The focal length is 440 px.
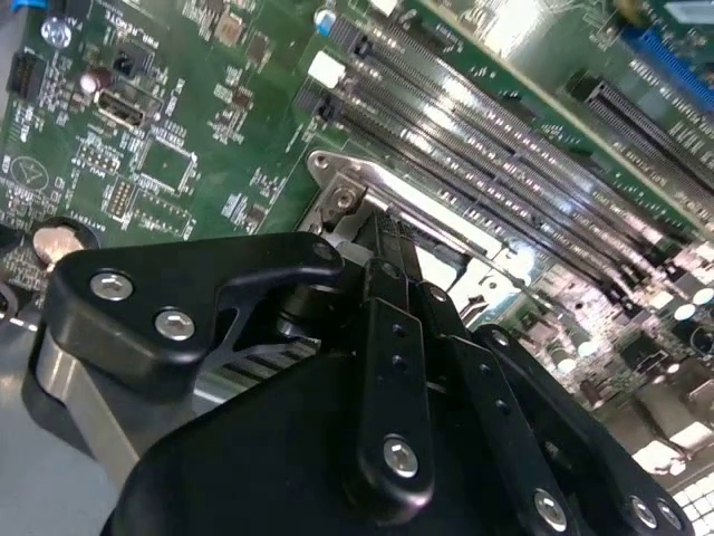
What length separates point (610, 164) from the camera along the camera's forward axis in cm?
13.0

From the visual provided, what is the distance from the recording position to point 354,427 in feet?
0.218

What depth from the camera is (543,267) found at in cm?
17.8

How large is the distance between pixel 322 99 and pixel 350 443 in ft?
0.319

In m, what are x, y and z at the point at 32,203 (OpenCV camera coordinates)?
(-0.118, -0.023, 0.160)

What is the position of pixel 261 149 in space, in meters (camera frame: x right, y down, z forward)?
(-0.032, -0.040, 0.151)

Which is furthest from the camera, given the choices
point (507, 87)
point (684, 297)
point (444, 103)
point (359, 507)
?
point (684, 297)

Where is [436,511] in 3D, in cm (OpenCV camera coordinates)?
(1.2, 3.6, 6.4)

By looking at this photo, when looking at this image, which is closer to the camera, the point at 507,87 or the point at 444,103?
the point at 507,87

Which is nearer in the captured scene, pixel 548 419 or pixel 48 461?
pixel 548 419

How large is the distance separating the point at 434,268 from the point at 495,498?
108 mm

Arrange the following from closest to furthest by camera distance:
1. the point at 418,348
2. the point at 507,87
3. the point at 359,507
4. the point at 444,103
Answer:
the point at 359,507 < the point at 418,348 < the point at 507,87 < the point at 444,103

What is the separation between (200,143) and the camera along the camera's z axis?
15.0 cm

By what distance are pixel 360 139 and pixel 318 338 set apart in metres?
0.073

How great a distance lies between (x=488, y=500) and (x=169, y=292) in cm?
6.2

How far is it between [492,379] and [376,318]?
27mm

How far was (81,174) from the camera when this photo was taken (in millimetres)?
155

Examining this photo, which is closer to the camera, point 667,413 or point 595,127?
point 595,127

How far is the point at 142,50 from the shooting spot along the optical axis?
0.135 m

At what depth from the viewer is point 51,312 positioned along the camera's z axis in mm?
68

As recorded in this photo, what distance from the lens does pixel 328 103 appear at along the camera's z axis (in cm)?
13.3

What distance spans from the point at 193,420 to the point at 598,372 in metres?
0.205

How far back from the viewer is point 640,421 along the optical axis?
203 millimetres
